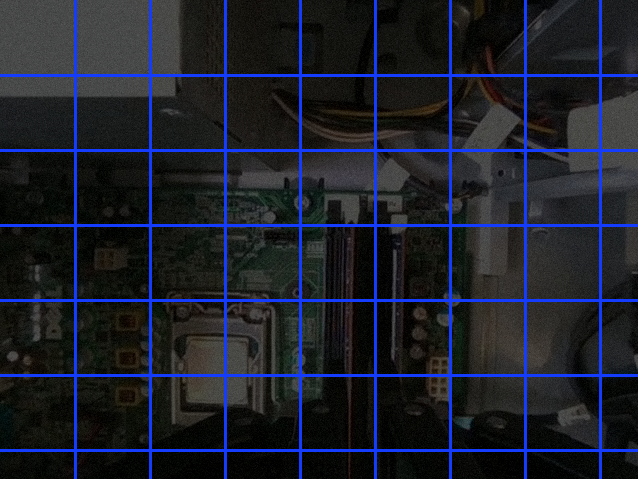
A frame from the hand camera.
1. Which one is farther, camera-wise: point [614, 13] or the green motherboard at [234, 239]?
I'd go with the green motherboard at [234, 239].
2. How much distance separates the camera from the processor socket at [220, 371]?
About 23.0 centimeters.
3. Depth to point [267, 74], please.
About 19.7 centimeters from the camera.
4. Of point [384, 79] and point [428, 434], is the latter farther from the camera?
no
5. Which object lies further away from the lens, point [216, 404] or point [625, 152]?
Point [216, 404] is farther.
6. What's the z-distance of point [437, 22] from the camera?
I'd say 23.4 centimeters.
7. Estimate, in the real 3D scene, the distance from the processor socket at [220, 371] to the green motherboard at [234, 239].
I'd say 6.4 centimeters.
